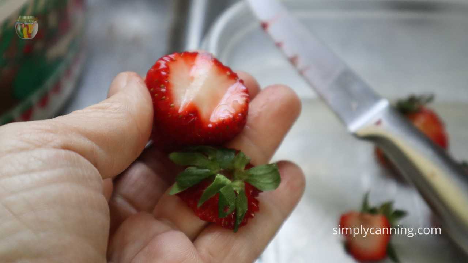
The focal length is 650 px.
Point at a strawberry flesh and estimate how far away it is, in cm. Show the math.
Location: (195, 101)
Edges: (147, 75), (243, 125)
Size in the image = sqrt((243 - 147)^2 + (125 - 75)^2) = 108 px
Real size ≈ 3.7 cm
Distance = focal length * real size / size in the image = 650 * 3.7 / 108 = 22.3 cm
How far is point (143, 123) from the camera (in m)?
0.214
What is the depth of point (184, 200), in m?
0.223
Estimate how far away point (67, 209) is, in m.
0.195
